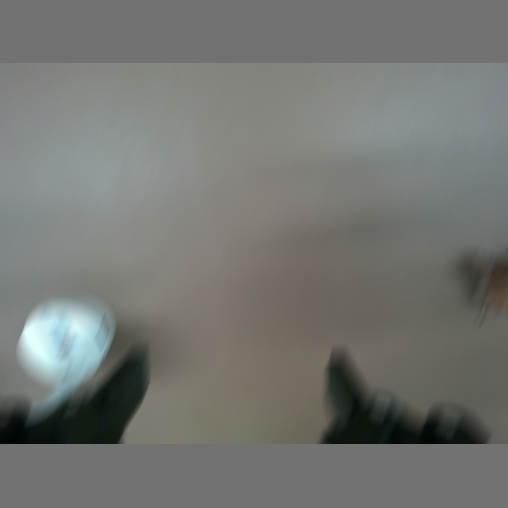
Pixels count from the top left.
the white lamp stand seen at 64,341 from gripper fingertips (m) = 0.406
